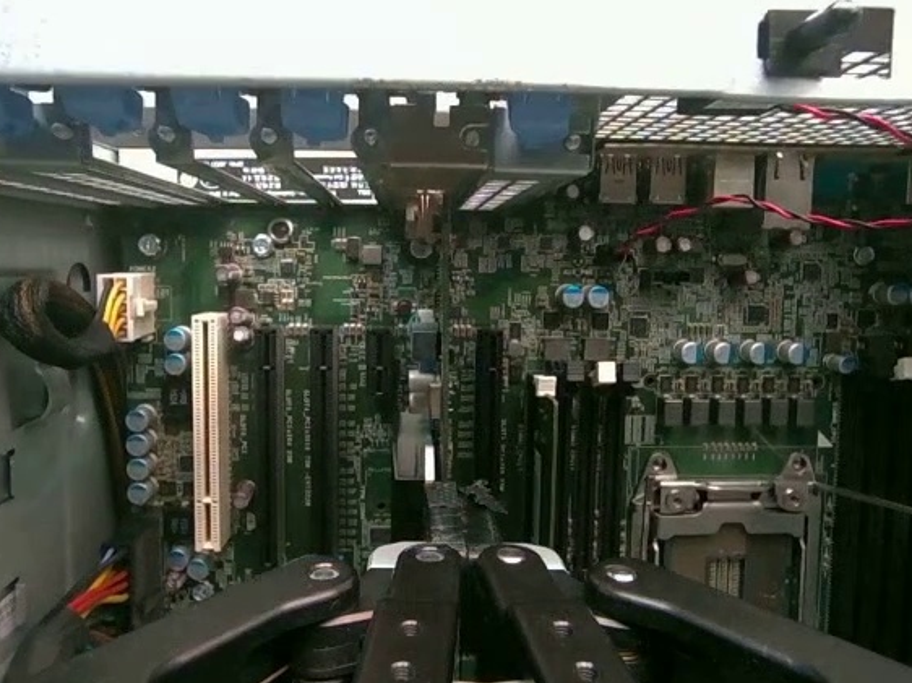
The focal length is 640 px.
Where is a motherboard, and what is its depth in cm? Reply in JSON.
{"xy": [619, 380], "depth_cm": 22.8}
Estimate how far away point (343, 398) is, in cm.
24.1
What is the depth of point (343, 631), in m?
0.093
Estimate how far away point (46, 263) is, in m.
0.198
